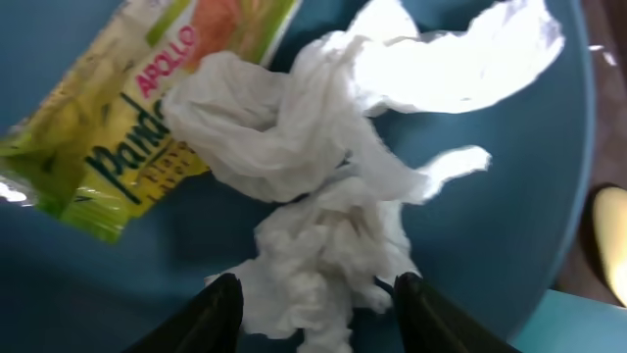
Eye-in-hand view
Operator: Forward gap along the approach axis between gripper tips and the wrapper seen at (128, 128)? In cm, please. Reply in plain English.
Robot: To be level with the wrapper seen at (128, 128), the gripper must still advance 3.4 centimeters.
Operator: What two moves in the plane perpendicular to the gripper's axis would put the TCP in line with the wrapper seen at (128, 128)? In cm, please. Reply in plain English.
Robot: Aligning the claw with the wrapper seen at (128, 128) in the gripper's own frame takes 6.4 centimeters left and 3.9 centimeters up.
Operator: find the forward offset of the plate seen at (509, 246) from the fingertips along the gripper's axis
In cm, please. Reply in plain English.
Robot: Moving straight along its axis, the tool tip reaches the level of the plate seen at (509, 246) after 0.8 centimeters.
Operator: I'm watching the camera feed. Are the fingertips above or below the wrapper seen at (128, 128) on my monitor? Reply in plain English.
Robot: In the image, the fingertips are below the wrapper seen at (128, 128).
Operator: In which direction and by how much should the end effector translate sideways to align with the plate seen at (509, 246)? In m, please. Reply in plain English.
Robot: The off-center distance of the plate seen at (509, 246) from the gripper centerline is 0.061 meters right.
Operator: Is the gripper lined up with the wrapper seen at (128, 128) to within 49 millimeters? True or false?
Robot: false
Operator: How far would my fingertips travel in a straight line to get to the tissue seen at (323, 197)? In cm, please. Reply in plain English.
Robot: The straight-line distance between the gripper tips and the tissue seen at (323, 197) is 2.9 centimeters.
